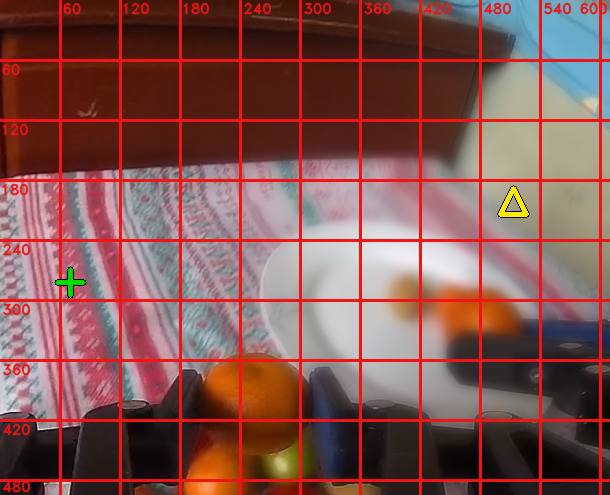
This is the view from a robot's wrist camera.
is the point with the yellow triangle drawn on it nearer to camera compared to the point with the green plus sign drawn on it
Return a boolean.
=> False
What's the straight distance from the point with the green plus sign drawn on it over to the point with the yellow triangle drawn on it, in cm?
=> 42.0 cm
